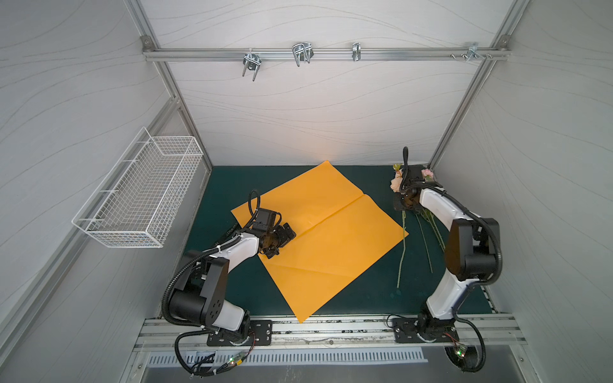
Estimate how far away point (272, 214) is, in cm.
77.2
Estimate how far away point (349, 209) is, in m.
1.072
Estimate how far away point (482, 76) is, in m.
0.893
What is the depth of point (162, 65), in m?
0.845
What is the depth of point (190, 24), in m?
0.775
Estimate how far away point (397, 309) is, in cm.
81.7
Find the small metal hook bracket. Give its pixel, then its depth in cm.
(356, 55), 79.6 cm
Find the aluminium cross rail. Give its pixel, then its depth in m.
(146, 54), 0.781 m
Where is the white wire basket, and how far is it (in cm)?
(139, 201), 70.0 cm
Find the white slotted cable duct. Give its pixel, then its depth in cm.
(276, 356), 71.5 cm
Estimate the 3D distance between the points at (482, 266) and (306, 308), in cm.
54.4
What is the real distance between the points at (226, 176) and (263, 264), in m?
0.534
